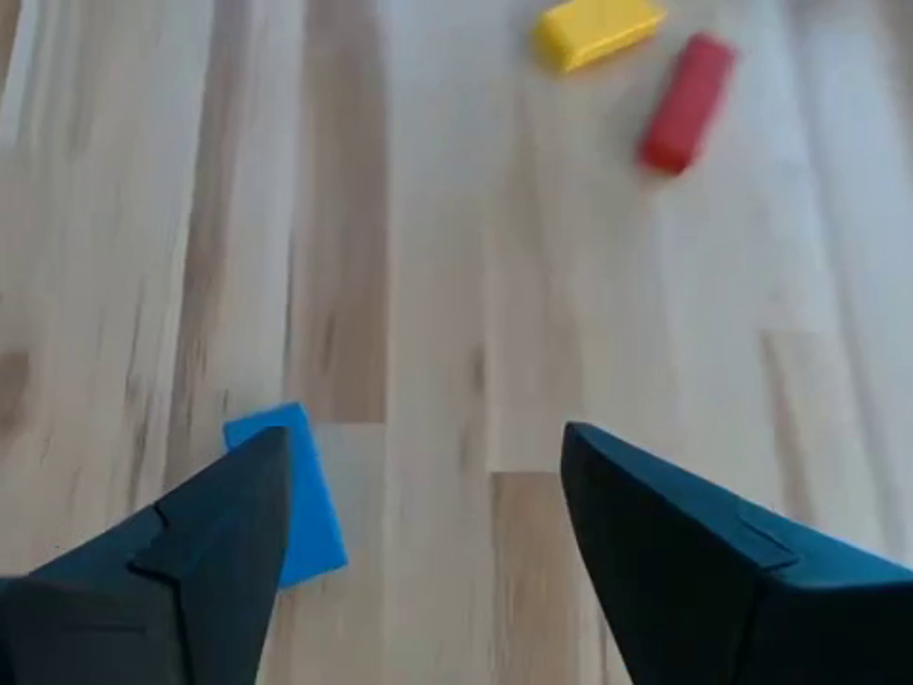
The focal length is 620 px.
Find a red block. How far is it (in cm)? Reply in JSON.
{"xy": [691, 101], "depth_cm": 30.4}
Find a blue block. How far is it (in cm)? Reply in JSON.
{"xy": [314, 558], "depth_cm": 21.3}
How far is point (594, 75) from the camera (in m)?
0.32
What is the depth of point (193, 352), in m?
0.26
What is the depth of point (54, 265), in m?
0.26
